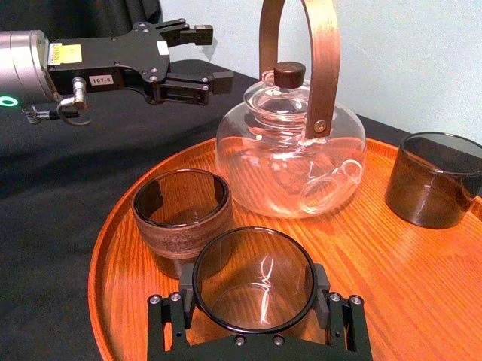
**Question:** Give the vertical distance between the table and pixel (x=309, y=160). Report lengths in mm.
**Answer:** Approximately 67 mm.

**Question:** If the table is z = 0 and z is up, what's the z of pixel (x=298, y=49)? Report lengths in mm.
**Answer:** Approximately 70 mm.

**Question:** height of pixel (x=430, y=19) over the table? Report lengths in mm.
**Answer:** Approximately 131 mm.

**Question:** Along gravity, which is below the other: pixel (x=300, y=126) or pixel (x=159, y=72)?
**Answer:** Pixel (x=300, y=126).

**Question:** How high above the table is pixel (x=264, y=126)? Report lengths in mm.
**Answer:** Approximately 84 mm.

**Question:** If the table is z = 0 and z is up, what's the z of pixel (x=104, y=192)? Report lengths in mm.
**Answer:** Approximately 0 mm.

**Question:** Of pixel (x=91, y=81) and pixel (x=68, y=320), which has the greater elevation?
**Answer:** Pixel (x=91, y=81).

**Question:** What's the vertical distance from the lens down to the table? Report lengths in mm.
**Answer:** Approximately 195 mm.

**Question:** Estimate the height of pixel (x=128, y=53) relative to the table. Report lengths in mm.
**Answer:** Approximately 137 mm.

